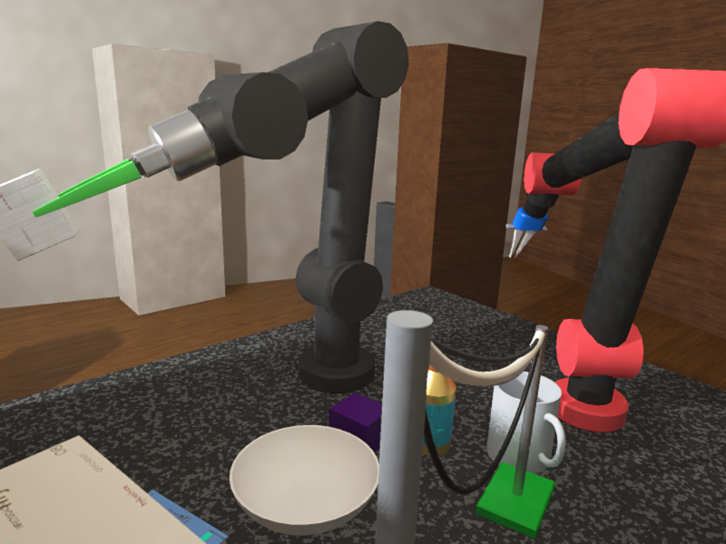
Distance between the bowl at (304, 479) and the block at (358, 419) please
10.8 cm.
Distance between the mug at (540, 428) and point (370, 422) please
22.7 cm.
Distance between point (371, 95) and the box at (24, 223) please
48.7 cm.
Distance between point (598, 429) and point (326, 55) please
69.5 cm.
